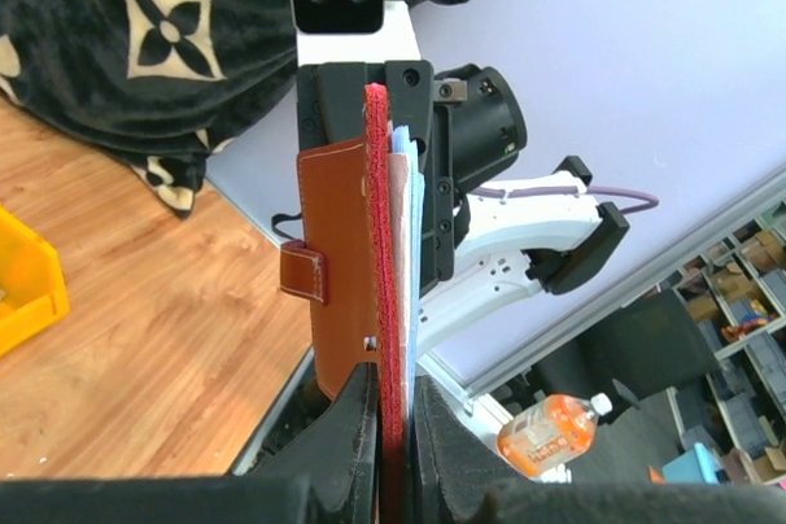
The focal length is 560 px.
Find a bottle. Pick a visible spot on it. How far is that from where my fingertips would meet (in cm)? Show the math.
Where the fingertips would meet: pixel (400, 375), depth ~ 14.9 cm
Bottle: pixel (547, 436), depth ~ 92.3 cm
Ahead = object depth - fingertip depth = 92.3 - 14.9 = 77.4 cm
Right of the fingertips ~ 24.0 cm
Down from the fingertips ~ 19.7 cm
Total distance = sqrt(ahead**2 + right**2 + down**2) = sqrt(77.4**2 + 24.0**2 + 19.7**2) = 83.4 cm
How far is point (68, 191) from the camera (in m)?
0.65
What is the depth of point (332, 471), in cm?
8.0
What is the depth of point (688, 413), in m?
4.85
